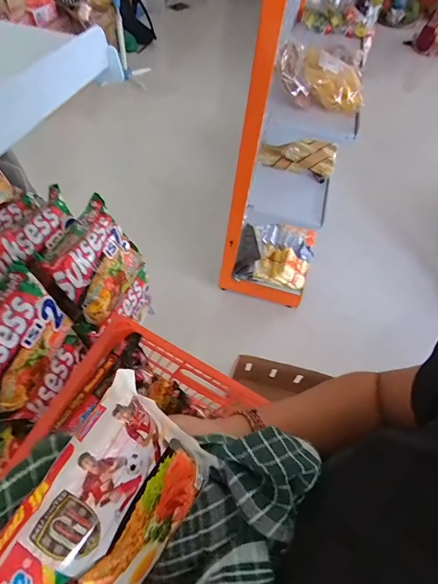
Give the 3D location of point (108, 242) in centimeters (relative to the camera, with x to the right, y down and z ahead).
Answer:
(-14.7, -6.7, 46.1)

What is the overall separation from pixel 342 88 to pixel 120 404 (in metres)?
1.079

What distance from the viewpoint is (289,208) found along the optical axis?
1.574 meters

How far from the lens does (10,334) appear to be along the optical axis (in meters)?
0.357

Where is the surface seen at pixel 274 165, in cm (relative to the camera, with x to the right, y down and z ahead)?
(22.5, -51.6, 140.3)

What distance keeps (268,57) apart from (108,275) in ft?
2.642

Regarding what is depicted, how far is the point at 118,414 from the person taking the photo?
0.583ft

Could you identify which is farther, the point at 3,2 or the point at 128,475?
the point at 3,2

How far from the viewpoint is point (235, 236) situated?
1.444 metres

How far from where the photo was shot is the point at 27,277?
38.0 centimetres

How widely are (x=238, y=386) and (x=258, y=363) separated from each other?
2.955 feet

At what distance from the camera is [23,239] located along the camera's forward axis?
426 millimetres

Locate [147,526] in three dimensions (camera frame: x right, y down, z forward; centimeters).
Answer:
(-3.7, 12.0, 18.2)

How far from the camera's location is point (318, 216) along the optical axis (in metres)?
1.535

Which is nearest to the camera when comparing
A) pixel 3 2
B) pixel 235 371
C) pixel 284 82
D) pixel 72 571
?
pixel 72 571

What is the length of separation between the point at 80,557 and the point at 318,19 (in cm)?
178.5

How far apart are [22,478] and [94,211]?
36.6cm

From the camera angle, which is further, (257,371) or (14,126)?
(257,371)

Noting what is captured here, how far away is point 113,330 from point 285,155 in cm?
117.5

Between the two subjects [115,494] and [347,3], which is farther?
[347,3]

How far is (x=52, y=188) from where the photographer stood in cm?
47.3

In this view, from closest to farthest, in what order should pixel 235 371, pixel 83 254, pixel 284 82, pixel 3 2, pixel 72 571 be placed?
pixel 72 571
pixel 83 254
pixel 284 82
pixel 235 371
pixel 3 2

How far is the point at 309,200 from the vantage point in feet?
4.902
